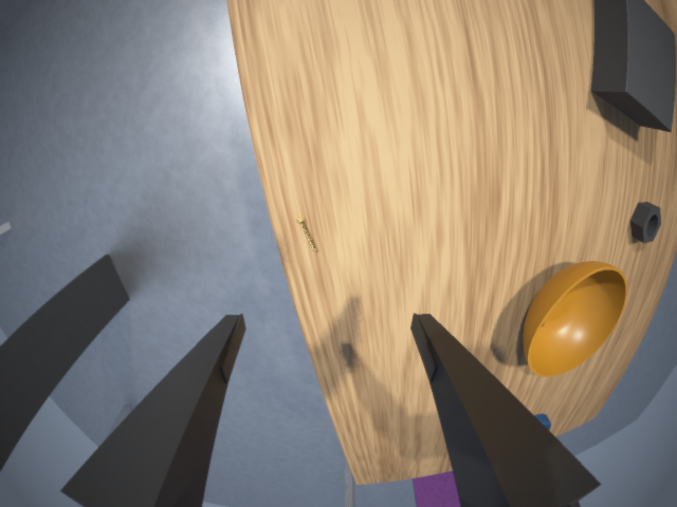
[request] For this image, determine the depth of the bolt near column 306, row 231. Give it in inches. Round it.
[reply] 8
[request] Which is further into the scene, the surface at column 553, row 67 or the bowl near column 573, row 317?
[reply] bowl near column 573, row 317
[request] Along the viewing direction, how far away is the nut near column 642, row 220? Give it in inches. Round it.
[reply] 7
